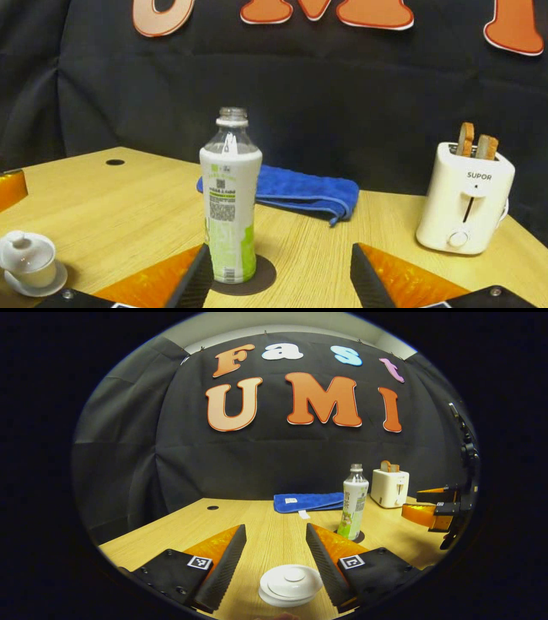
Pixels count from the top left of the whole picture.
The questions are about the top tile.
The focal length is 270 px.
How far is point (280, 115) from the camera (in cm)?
58.4
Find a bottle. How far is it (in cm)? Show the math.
Pixel: (230, 202)
Endpoints: (202, 195), (255, 195)
Size in pixels = 255 - 202 = 53 px
Physical size ≈ 5.1 cm
Distance = focal length × physical size / size in pixels = 270 × 5.1 / 53 = 26.0 cm
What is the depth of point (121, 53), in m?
0.70
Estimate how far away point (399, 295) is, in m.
0.09
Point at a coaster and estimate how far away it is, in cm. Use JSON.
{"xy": [256, 282], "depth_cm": 27.6}
